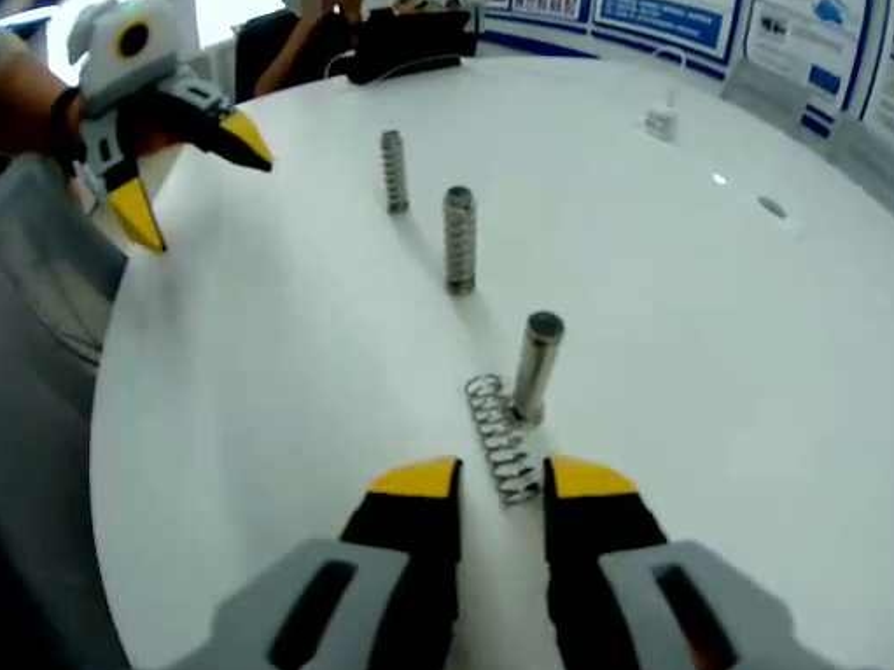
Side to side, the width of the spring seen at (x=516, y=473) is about 1.6 cm.
